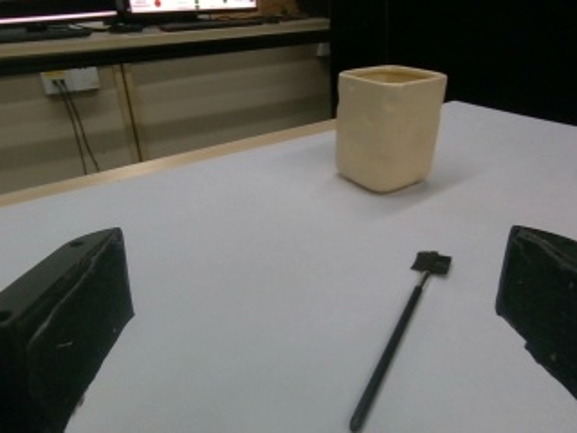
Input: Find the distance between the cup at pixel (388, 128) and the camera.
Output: From the look of it, the cup at pixel (388, 128) is 360 millimeters from the camera.
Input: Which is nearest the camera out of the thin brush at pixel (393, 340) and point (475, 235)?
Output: Looking at the thin brush at pixel (393, 340) and point (475, 235), what sits nearer the lens is the thin brush at pixel (393, 340).
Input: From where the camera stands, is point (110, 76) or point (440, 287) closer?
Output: Measured from the camera, the closer of point (110, 76) and point (440, 287) is point (440, 287).
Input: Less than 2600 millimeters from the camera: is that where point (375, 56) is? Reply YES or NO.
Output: YES.
